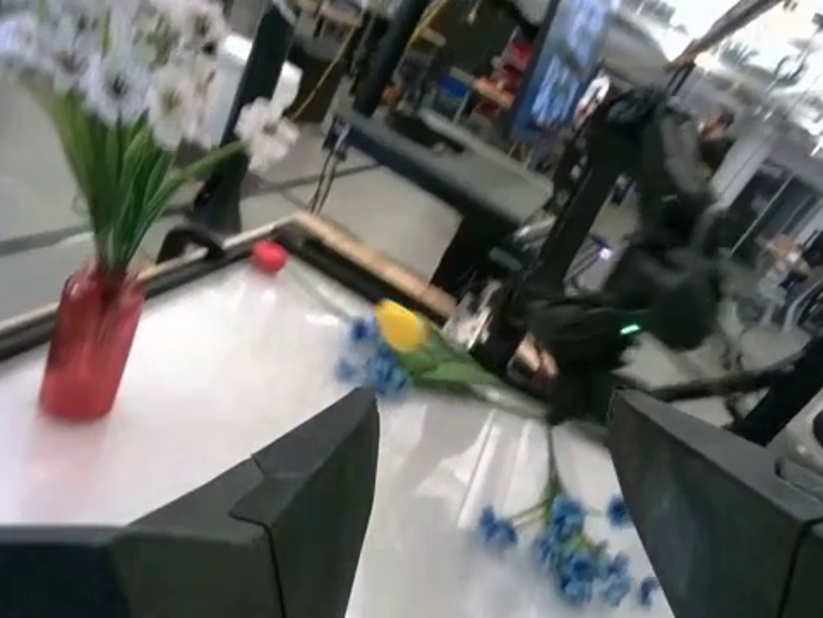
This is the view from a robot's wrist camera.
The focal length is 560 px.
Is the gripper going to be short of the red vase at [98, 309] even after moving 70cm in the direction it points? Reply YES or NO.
NO.
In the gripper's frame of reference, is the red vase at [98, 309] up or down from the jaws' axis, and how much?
For the arm to point straight at the red vase at [98, 309], its up/down shift in the gripper frame is 8.0cm down.
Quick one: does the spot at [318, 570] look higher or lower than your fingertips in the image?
The spot at [318, 570] is lower in the image.
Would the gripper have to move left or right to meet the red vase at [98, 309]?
Horizontally, the red vase at [98, 309] is offset from the gripper to the left.
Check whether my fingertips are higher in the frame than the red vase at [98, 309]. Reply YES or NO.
NO.
